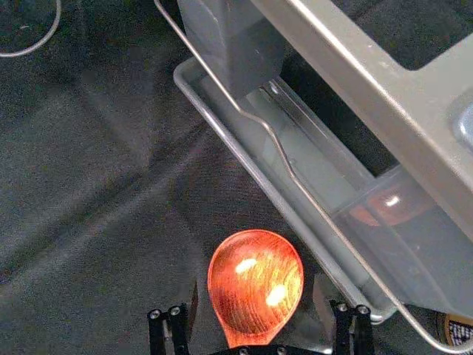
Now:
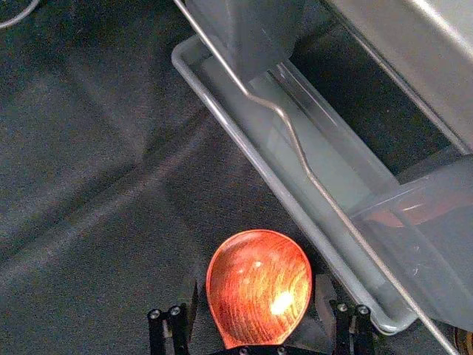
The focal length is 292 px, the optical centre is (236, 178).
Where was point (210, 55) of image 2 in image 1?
[206, 74]
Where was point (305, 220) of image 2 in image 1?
[296, 221]
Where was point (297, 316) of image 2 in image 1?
[291, 308]
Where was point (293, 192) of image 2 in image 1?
[285, 196]
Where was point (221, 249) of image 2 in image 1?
[220, 248]
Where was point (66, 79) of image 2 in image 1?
[78, 97]
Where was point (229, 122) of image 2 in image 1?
[226, 134]
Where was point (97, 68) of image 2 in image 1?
[106, 87]
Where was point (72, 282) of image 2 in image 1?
[86, 281]
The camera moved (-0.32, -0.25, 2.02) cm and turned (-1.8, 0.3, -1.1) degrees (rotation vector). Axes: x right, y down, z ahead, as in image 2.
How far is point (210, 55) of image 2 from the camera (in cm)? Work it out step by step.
Same point in image 1: (206, 74)
Lens distortion: small
Corrected for the turn = (206, 74) rotated by (1.8, -0.3, 1.1) degrees = (206, 63)
Shift in y = 63 - 55 = 8 px, too small to triangulate
Estimated depth ≈ 22.1 cm
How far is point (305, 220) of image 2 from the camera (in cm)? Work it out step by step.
Same point in image 1: (296, 221)
Lens distortion: small
Corrected for the turn = (296, 221) rotated by (1.8, -0.3, 1.1) degrees = (293, 213)
Shift in x = 293 - 305 = -12 px
Pixels from centre = 293 - 236 = 57 px
Depth = (focal length × move right - pixels from centre × move ahead) / shift = (292 × (-0.32) - 57 × 2.02) / (-12) = (-93.44 - 115.14) / (-12) = -208.58 / (-12) = 17.4 cm
